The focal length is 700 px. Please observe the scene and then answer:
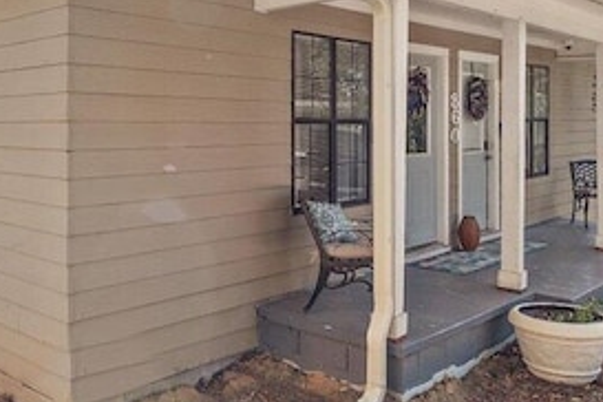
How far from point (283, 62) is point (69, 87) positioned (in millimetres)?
1658

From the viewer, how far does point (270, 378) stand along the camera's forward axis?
433cm

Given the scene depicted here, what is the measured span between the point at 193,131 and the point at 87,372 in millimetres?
1426

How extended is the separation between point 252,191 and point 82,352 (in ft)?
4.77

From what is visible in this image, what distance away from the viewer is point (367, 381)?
13.1ft

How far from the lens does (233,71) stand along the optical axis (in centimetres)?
425

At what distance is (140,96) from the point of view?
372 centimetres

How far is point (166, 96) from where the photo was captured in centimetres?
387

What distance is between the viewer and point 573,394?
4.57m

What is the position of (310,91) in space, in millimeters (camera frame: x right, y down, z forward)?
(46, -763, 4898)

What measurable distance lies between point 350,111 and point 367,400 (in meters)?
2.16

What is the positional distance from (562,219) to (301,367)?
5615 millimetres

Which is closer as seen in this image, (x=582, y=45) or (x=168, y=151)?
(x=168, y=151)

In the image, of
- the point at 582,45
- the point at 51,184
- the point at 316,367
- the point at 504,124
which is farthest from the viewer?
the point at 582,45

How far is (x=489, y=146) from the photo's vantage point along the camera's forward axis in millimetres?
7292

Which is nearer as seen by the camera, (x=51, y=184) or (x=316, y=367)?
(x=51, y=184)

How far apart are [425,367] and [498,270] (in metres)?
1.76

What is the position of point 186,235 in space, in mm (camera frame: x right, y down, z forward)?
(-672, 192, 4060)

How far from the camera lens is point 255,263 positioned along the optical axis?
14.9ft

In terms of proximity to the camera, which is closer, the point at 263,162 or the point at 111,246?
the point at 111,246

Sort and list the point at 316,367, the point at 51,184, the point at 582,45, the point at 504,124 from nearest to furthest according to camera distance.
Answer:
the point at 51,184 < the point at 316,367 < the point at 504,124 < the point at 582,45

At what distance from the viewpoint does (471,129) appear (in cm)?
702

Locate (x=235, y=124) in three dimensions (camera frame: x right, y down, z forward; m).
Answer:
(-0.42, -0.47, 4.31)
